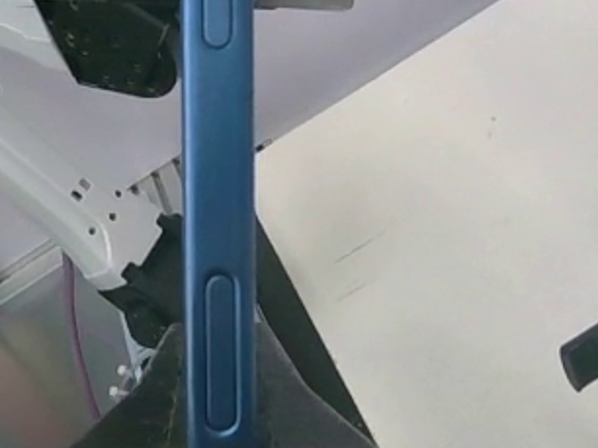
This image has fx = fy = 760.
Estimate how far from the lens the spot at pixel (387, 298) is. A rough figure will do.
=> About 62cm from the camera.
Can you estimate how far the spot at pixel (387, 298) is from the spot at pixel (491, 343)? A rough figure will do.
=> They're about 10cm apart.
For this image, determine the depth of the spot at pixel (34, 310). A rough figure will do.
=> The spot at pixel (34, 310) sits about 82cm away.
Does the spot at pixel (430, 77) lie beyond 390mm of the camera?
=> yes
